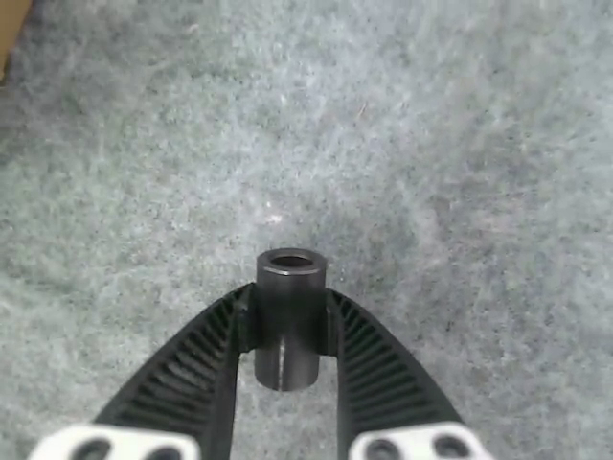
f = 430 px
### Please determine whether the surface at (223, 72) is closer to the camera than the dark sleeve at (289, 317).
No

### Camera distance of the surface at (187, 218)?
14 centimeters

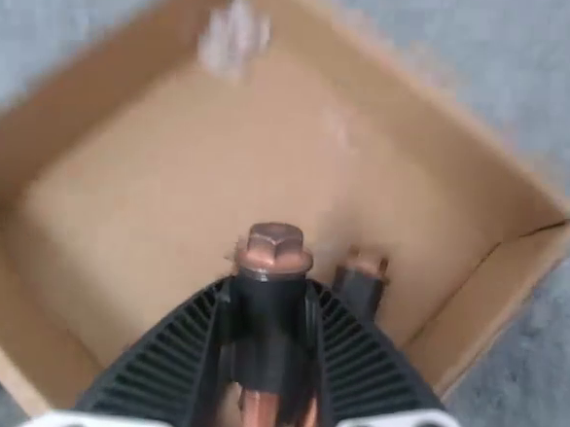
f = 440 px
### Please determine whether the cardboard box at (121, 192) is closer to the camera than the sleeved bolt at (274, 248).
No

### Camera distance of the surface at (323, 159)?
18 centimeters

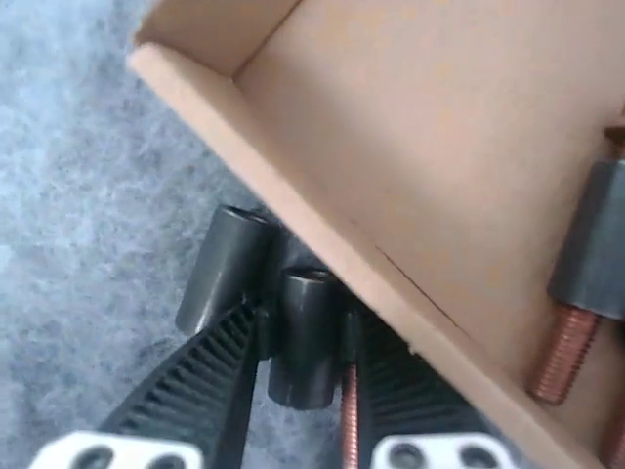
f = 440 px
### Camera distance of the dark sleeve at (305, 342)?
11 centimeters

